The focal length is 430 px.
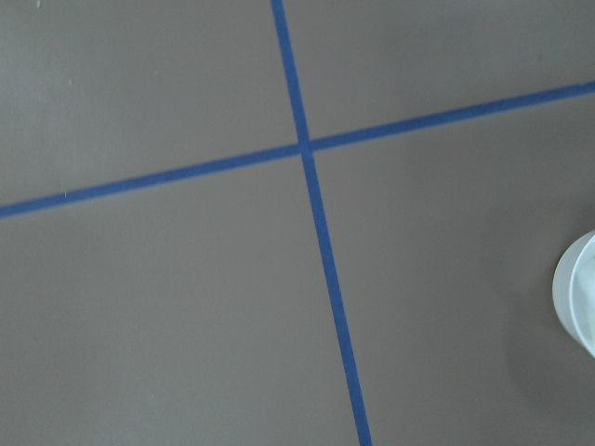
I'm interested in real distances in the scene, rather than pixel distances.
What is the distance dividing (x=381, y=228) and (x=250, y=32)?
0.196m

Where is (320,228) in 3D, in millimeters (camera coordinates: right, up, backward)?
(19, -3, -355)

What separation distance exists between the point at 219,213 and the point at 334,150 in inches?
4.25

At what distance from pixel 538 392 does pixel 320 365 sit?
0.581ft

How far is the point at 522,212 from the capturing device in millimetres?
351

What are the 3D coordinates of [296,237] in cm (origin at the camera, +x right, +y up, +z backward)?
(-0.1, -1.0, -35.6)

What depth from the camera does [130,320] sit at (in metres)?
0.359

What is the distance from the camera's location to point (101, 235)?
1.185ft

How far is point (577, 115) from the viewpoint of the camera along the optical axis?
0.351 meters

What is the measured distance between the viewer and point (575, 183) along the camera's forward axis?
0.350 meters

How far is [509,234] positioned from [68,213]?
36.5cm

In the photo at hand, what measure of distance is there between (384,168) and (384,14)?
12.8 centimetres

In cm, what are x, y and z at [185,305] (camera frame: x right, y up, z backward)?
(-9.3, -6.7, -35.8)

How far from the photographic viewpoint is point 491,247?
351mm

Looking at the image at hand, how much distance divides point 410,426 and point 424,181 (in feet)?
0.656

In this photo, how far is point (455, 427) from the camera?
1.144ft

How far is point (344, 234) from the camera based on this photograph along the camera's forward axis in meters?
0.355

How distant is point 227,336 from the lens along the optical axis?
356 mm
